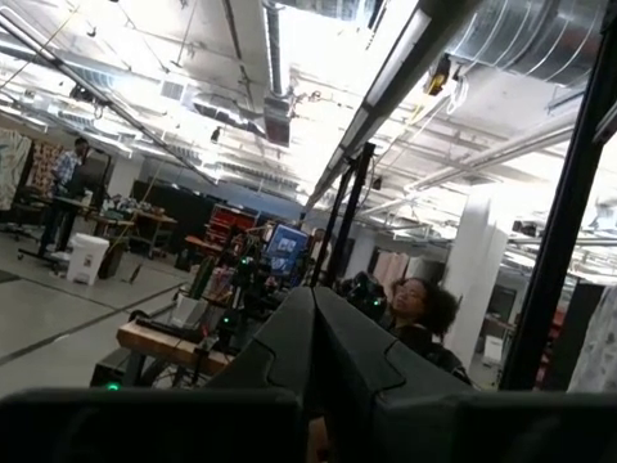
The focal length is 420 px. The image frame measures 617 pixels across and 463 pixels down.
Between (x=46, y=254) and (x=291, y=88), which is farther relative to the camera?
(x=46, y=254)

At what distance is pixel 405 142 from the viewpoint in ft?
16.301

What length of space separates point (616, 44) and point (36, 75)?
22.605ft

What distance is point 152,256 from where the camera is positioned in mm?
6171

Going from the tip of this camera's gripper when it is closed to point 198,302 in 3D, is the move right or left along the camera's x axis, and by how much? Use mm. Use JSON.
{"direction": "left", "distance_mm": 547}

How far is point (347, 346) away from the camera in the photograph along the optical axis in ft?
0.242

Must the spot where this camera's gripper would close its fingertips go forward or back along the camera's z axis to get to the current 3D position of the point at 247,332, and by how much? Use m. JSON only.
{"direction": "forward", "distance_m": 1.842}

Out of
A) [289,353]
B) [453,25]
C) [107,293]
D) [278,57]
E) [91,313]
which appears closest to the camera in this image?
[289,353]

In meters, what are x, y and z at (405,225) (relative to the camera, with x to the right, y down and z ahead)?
(1.305, -0.077, 5.769)

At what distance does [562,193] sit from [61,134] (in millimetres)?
6725

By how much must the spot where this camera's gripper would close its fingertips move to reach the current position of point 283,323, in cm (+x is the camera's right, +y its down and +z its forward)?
(-0.7, -0.2, -2.9)

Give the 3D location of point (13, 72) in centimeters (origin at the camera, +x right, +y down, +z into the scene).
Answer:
(-409.4, -220.7, 544.9)

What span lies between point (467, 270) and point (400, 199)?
133.9 centimetres

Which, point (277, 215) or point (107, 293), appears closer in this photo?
point (107, 293)

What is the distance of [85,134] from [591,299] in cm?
656.9

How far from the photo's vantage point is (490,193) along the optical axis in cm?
484.3

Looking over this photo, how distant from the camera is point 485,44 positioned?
215.5 centimetres

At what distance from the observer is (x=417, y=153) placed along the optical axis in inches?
204.90

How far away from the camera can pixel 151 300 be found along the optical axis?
5.486 m

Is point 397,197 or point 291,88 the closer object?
point 291,88

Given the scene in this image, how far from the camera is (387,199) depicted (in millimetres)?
5863

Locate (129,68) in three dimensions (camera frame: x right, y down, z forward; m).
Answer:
(-2.437, -2.209, 5.474)

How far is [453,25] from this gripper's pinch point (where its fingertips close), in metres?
1.976

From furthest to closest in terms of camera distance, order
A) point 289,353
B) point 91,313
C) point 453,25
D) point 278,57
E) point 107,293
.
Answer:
1. point 107,293
2. point 91,313
3. point 278,57
4. point 453,25
5. point 289,353

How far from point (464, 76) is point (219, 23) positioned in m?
2.338

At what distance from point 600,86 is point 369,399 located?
2.740 ft

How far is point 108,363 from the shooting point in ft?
7.143
